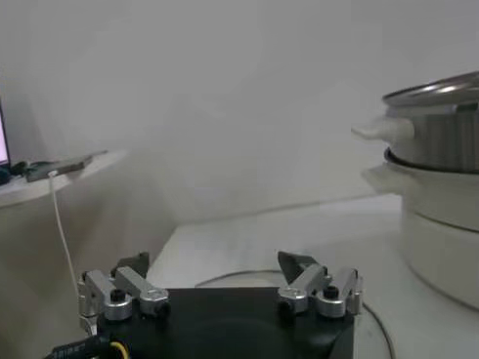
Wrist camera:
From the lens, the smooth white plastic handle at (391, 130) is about 13 inches away.
